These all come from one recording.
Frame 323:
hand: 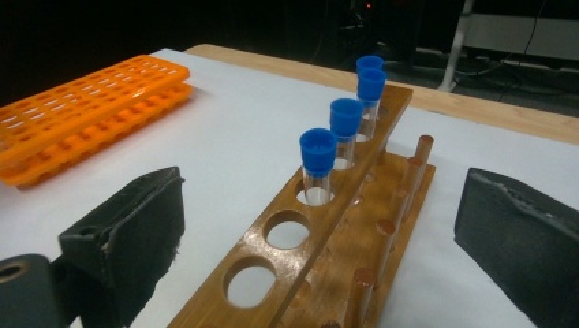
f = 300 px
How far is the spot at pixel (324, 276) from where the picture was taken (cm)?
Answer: Its depth is about 19.9 cm.
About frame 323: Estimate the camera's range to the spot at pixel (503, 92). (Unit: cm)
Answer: Maybe 155.8 cm.
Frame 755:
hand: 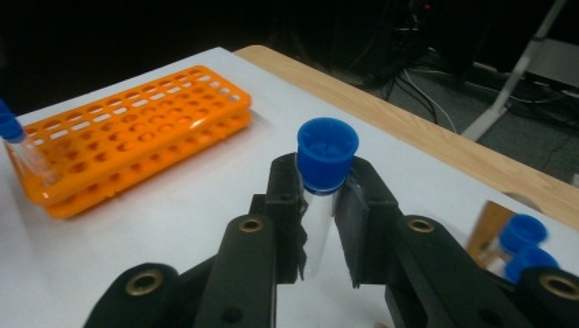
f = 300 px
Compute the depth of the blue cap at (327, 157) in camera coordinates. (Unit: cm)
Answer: The camera is 6.9 cm from the blue cap at (327, 157).
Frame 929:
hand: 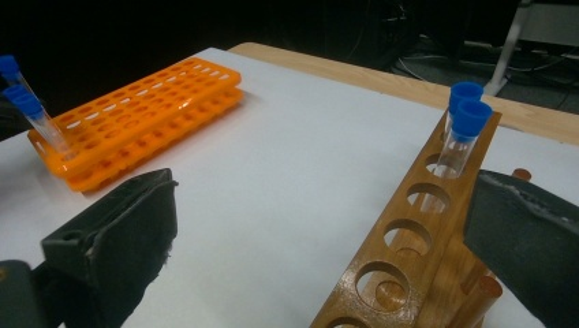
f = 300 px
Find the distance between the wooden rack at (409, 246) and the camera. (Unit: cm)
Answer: Approximately 22.0 cm.
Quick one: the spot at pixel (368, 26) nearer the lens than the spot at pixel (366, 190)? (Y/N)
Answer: N
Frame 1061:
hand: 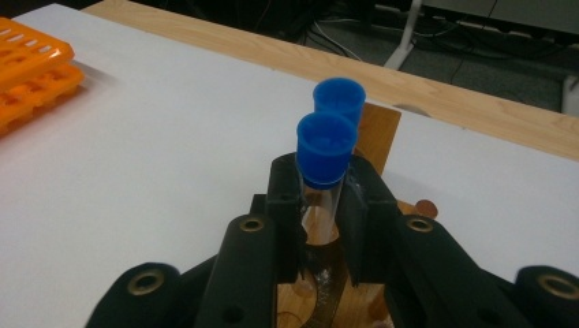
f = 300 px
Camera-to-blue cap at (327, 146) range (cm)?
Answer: Roughly 6.8 cm.
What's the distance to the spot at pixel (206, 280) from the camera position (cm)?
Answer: 6.6 cm.
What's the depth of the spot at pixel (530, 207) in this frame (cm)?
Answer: 21.1 cm or so.
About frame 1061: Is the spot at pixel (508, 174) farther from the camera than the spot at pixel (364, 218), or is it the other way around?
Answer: My answer is the spot at pixel (508, 174).
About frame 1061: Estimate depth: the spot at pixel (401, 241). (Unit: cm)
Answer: Roughly 6.6 cm from the viewpoint.
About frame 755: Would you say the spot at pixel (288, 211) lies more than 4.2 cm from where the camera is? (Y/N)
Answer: Y
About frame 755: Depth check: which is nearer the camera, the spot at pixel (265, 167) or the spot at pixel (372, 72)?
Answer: The spot at pixel (265, 167) is closer to the camera.
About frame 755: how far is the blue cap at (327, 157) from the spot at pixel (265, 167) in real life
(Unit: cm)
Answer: That's roughly 28.2 cm.
